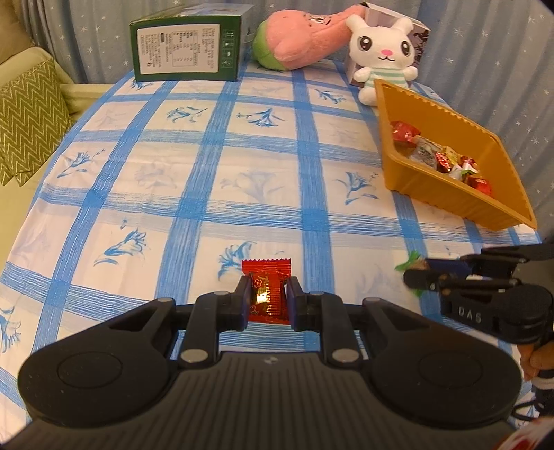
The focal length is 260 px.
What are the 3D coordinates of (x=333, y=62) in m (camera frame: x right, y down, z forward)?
(0.162, -0.406, 0.567)

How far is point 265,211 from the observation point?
25.2cm

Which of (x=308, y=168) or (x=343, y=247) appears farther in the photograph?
(x=308, y=168)

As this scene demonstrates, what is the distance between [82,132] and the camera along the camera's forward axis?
29.7 cm

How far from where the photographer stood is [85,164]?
263 millimetres

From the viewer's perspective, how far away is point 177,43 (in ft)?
1.143

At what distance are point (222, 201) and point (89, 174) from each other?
0.574ft

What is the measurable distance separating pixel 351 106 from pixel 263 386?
451mm

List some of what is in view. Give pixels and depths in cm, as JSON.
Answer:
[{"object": "red foil-wrapped candy", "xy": [266, 294], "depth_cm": 14.9}]

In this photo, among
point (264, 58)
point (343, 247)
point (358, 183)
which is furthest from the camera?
point (264, 58)

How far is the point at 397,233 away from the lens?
10.08 inches

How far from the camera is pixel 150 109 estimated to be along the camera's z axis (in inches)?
13.39

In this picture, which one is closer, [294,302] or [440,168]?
[294,302]

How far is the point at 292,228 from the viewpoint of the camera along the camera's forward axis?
0.803 feet

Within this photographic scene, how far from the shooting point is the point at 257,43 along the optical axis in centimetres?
42.5

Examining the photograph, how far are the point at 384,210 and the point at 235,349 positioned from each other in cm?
21.1

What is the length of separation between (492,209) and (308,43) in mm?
407

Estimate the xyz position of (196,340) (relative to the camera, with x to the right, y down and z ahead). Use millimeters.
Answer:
(-21, 35, 66)
